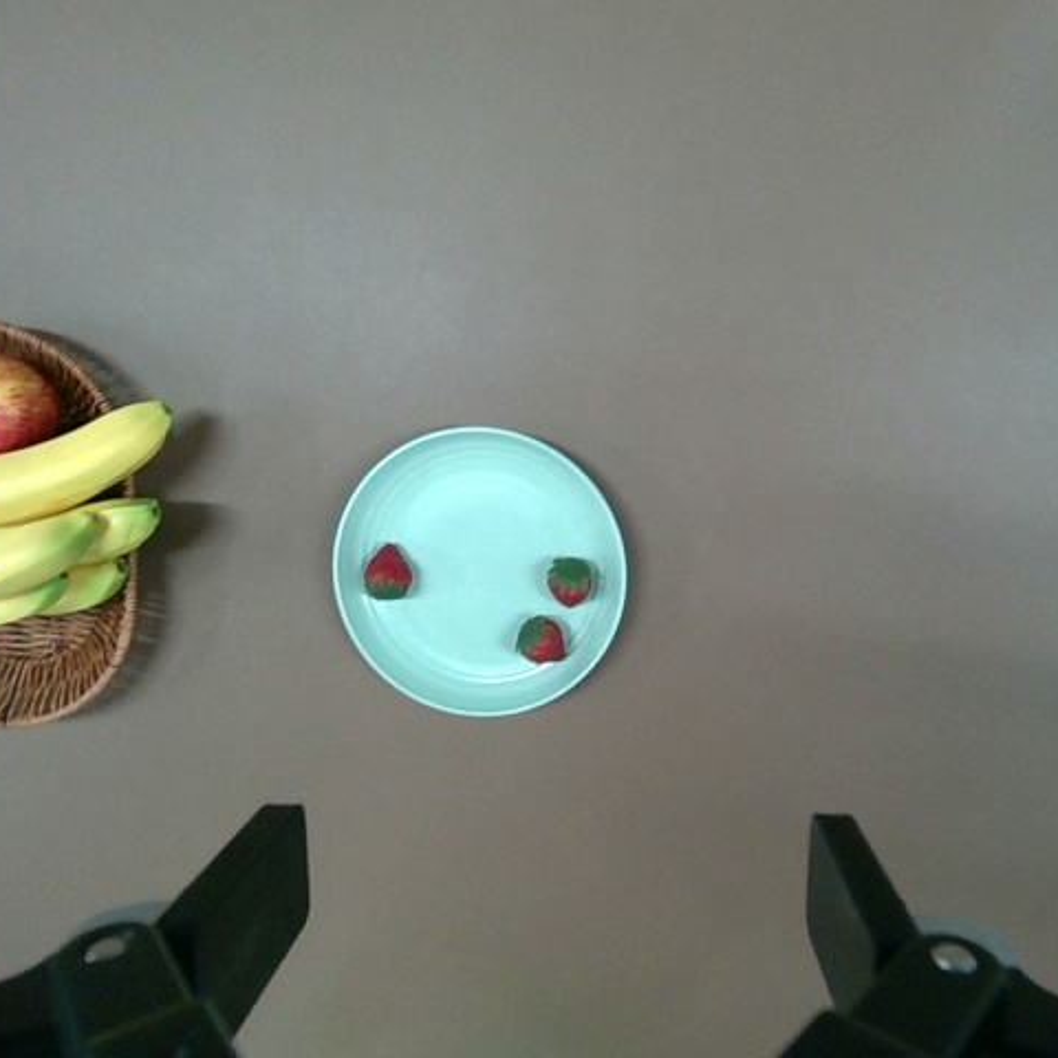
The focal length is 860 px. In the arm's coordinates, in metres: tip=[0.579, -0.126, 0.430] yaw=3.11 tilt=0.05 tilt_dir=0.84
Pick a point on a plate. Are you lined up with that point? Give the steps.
Plate: at (479, 472)
Where the gripper would land: (618, 554)
Error right in the image ~ -0.095 m
Error up in the image ~ 0.055 m
Image right, in the arm's axes = (cos(yaw), sin(yaw)) = (cos(3.11), sin(3.11)) = (-1.000, 0.032)
Image up, in the arm's axes = (-sin(yaw), cos(yaw)) = (-0.032, -1.000)
Move = error right * image right + error up * image up = -0.095 * (-1.000, 0.032) + 0.055 * (-0.032, -1.000) = (0.093, -0.058) m
Target = tip + move = (0.579, -0.126) + (0.093, -0.058) = (0.672, -0.184) m
Distance to move = sqrt(0.093**2 + (-0.058)**2) = 0.110 m
Lined up (within 0.02 m)? 0.110 >= 0.02, so no
